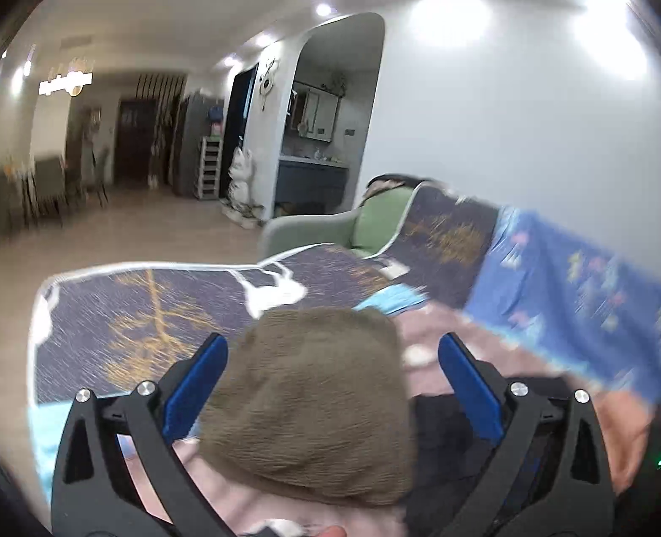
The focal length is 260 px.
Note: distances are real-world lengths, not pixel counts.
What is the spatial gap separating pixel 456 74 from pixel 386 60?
57.3cm

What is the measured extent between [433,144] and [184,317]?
1.427m

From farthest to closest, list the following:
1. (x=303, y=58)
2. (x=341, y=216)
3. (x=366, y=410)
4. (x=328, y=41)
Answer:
(x=303, y=58), (x=328, y=41), (x=341, y=216), (x=366, y=410)

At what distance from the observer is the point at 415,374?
49.4cm

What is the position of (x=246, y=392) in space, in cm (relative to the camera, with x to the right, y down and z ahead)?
(-9.3, 13.9, 25.4)

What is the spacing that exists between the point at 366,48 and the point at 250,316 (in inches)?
128.32

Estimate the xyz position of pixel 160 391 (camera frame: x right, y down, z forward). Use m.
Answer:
(-0.059, 0.043, 0.068)

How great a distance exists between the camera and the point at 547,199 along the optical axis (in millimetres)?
849

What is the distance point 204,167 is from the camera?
3.328 metres

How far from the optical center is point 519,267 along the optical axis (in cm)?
83.3

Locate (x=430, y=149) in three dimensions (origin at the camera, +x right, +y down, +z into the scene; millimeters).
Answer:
(565, -669, 1268)

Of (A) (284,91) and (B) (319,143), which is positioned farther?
(B) (319,143)

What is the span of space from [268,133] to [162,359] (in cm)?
274.7

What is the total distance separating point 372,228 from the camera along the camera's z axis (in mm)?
1348

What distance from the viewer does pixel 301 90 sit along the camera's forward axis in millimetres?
2917

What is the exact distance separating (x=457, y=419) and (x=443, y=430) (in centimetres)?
2.7

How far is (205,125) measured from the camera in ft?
10.473

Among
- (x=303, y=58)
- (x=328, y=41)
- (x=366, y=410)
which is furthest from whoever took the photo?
(x=303, y=58)

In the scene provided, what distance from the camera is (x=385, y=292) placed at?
68.2 centimetres

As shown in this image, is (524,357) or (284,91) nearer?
(524,357)

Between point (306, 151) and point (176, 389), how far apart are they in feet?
12.127

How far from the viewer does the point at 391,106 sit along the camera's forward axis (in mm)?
1415

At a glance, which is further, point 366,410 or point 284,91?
point 284,91
